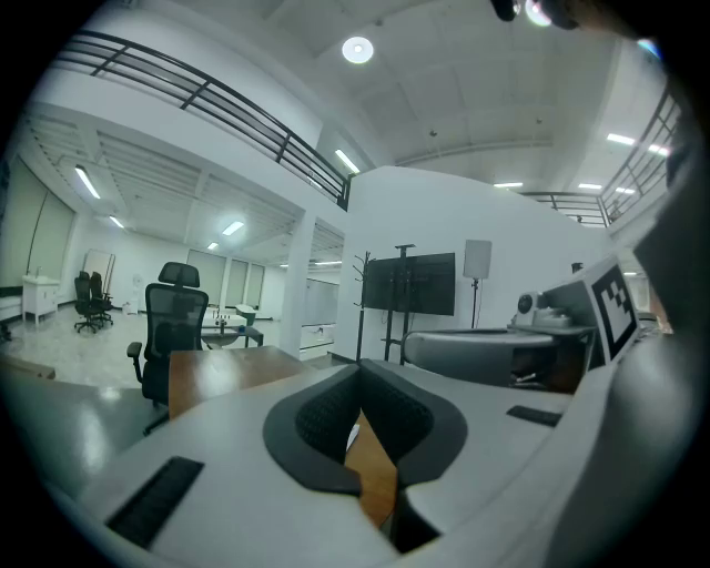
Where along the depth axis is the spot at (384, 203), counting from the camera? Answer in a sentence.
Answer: Looking through the camera, the spot at (384, 203) is about 108.6 inches away.
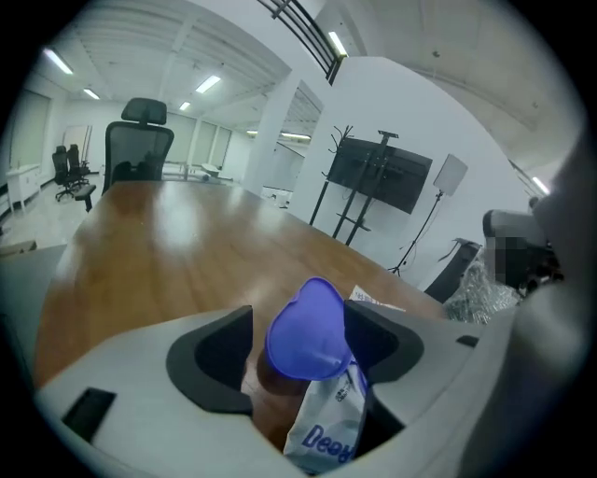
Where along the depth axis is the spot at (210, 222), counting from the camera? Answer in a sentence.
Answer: Looking through the camera, the spot at (210, 222) is about 11.3 inches away.
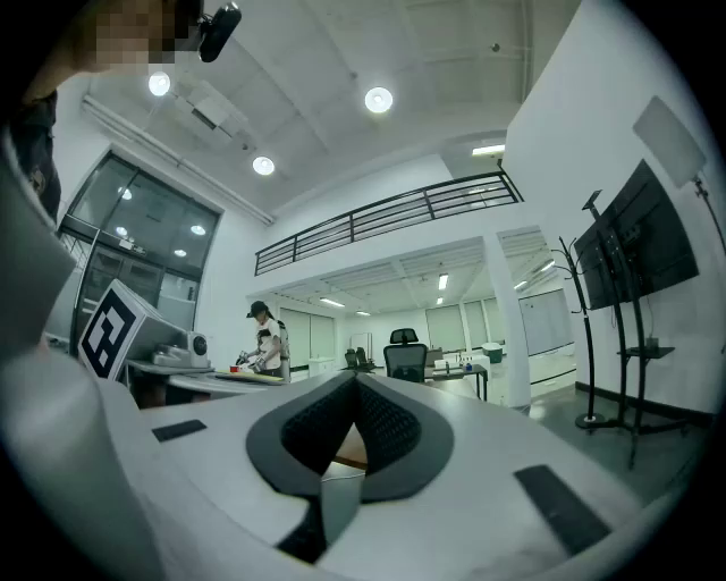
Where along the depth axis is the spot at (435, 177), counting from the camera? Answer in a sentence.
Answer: Looking through the camera, the spot at (435, 177) is about 116.5 inches away.
